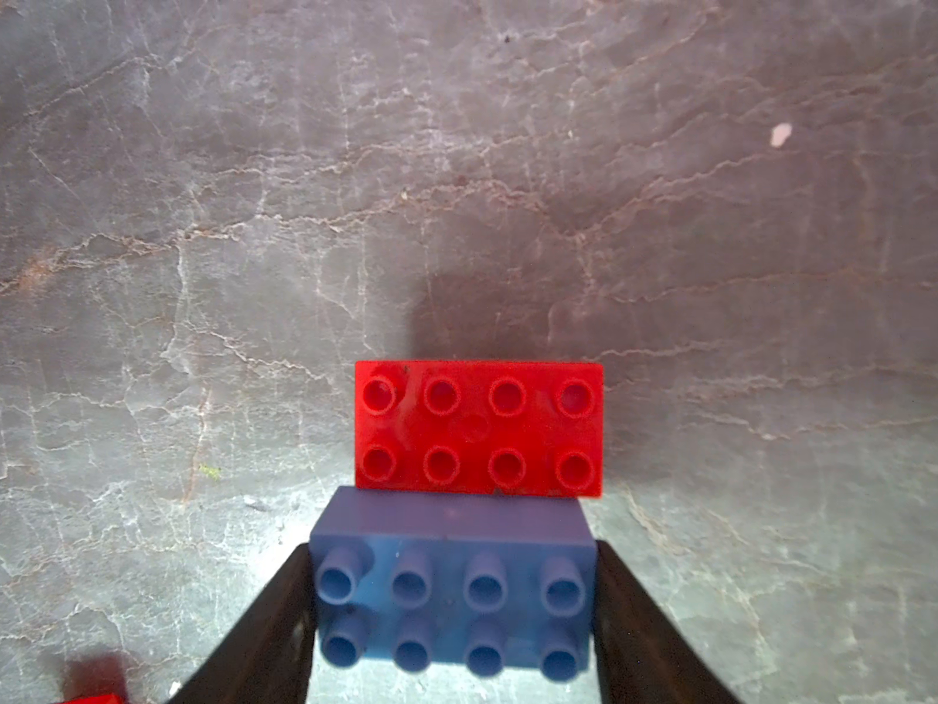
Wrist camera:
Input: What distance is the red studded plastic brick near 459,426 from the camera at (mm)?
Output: Around 100mm.
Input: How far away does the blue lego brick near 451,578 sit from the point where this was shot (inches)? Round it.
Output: Around 3in.
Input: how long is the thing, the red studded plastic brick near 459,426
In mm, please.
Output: Around 63mm.
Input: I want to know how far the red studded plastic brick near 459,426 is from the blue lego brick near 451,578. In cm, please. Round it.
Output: Around 3cm.
